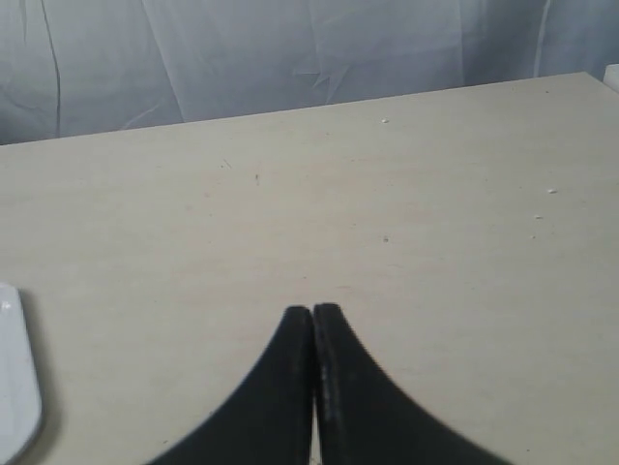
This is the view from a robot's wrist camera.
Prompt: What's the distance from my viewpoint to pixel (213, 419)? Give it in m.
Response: 0.071 m

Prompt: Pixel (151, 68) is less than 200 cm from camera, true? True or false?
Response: true

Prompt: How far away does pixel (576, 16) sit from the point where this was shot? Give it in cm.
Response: 74.1 cm

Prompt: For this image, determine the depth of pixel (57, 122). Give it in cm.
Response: 85.6 cm

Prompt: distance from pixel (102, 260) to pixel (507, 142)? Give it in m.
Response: 0.443 m

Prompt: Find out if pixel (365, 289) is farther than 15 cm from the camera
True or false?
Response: true

